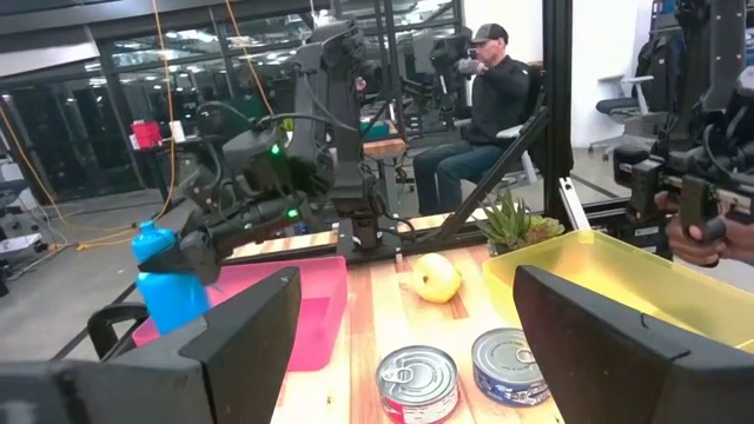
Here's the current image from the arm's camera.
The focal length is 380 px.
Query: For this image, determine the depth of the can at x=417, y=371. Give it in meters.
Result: Its depth is about 0.400 meters.
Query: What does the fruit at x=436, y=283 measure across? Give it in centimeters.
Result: It measures about 7.1 centimeters.
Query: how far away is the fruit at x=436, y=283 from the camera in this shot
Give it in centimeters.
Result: I'd estimate 54.8 centimeters.
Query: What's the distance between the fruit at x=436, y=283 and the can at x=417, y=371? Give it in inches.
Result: Around 6.6 inches.
